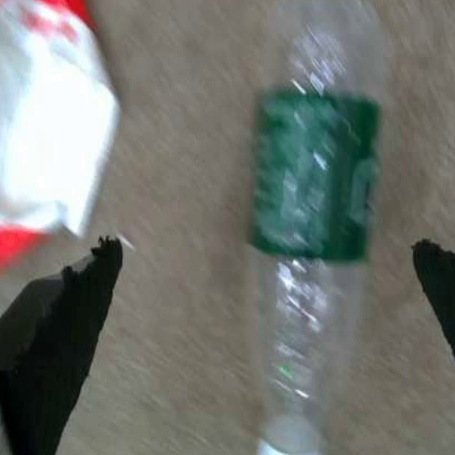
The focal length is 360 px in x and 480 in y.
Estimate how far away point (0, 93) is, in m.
0.203
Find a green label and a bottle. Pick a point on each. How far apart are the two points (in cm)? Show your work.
Green label: pixel (315, 165), depth ≈ 14.9 cm
Bottle: pixel (318, 116), depth ≈ 15.0 cm
Gap across the image ≈ 1.5 cm
Depth gap = 15.0 − 14.9 = 0.1 cm
Distance = √(gap across the image² + depth gap²) = √(1.5² + 0.1²) = 1.5 cm
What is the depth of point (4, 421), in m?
0.069
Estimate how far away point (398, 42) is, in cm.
19.6
